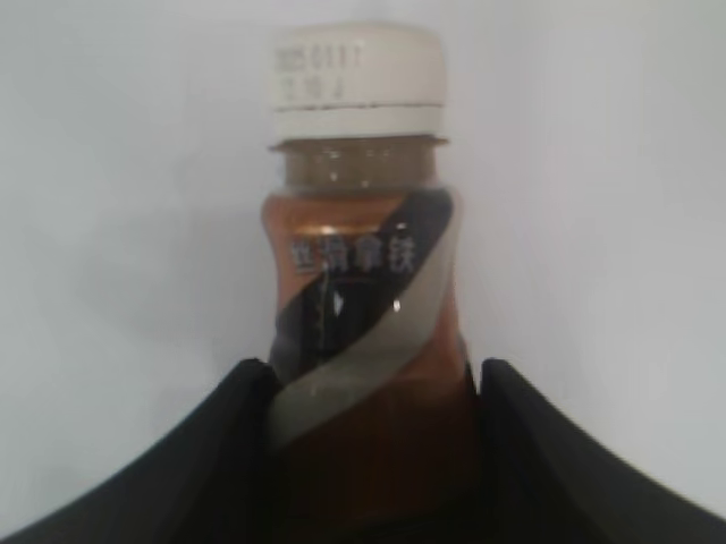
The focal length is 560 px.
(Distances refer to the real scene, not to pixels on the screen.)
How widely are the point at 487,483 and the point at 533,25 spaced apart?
0.337ft

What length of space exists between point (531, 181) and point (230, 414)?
0.092m

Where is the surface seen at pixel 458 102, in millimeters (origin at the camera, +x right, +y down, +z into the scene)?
(23, -36, 135)

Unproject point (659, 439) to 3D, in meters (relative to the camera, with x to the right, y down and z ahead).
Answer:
(0.087, 0.054, 0.165)

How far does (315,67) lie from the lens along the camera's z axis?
9.2 cm

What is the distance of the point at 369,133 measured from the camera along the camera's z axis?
9.3 centimetres

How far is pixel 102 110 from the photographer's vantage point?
4.88 inches

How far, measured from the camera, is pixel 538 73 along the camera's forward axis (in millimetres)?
136

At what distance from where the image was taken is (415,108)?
0.096 m

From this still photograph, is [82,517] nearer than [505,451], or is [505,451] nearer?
[82,517]

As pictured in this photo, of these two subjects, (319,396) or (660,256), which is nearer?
(319,396)

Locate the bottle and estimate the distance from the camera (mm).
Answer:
(360, 261), 93 mm

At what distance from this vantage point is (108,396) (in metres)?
0.138

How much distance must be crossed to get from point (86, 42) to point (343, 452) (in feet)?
0.328

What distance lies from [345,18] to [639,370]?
0.404 ft

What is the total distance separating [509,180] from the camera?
0.462 ft

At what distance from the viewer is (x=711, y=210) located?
0.495 ft

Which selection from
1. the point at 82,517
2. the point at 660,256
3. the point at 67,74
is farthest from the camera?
the point at 660,256
